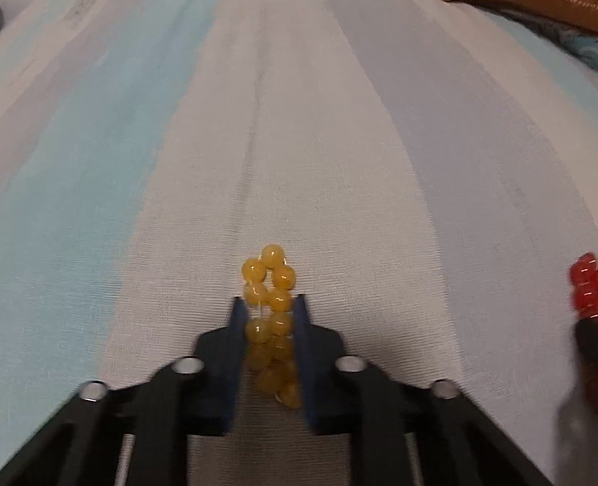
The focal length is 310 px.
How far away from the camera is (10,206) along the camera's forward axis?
158 mm

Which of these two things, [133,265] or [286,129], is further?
[286,129]

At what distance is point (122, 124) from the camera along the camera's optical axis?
0.195 metres

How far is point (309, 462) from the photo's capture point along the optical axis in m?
0.093

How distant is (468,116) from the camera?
0.193 meters

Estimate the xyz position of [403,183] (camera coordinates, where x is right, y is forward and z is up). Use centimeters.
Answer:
(5.6, 15.8, 3.1)

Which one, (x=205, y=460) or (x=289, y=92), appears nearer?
(x=205, y=460)

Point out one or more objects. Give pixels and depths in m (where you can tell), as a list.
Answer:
- striped bed sheet (321, 104): 0.196 m
- yellow bead bracelet (270, 276)
- red beads (589, 286)

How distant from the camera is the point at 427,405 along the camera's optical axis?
0.217ft

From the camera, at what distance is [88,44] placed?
0.313 meters

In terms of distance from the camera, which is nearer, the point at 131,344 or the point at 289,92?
the point at 131,344

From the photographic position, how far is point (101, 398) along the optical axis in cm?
5.8

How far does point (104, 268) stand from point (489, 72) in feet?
1.185

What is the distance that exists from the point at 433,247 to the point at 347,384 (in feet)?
0.291

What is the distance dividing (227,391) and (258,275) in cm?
6.2

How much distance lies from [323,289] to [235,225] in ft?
0.168

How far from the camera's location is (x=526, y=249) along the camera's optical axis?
136 mm

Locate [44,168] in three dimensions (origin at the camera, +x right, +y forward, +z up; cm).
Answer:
(-19.5, 17.6, 5.7)
